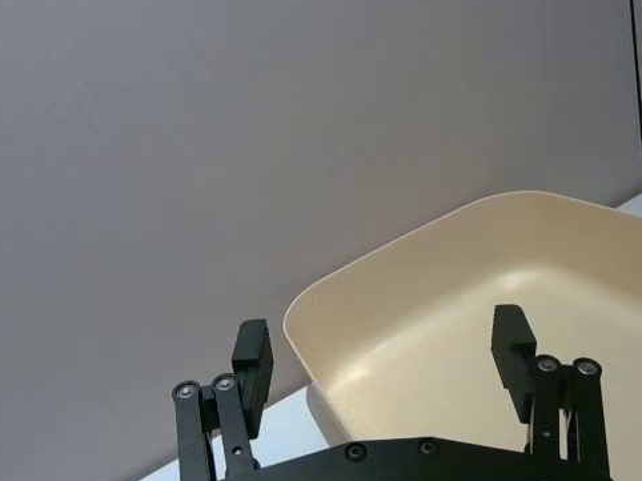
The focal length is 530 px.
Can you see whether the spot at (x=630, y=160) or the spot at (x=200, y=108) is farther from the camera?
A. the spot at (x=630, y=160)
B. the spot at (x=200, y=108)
A
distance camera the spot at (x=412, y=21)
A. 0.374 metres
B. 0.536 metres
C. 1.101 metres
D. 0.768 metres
A
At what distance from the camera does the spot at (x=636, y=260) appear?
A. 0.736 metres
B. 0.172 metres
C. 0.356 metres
C
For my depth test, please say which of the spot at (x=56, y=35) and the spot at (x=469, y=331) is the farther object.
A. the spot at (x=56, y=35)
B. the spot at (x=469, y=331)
B
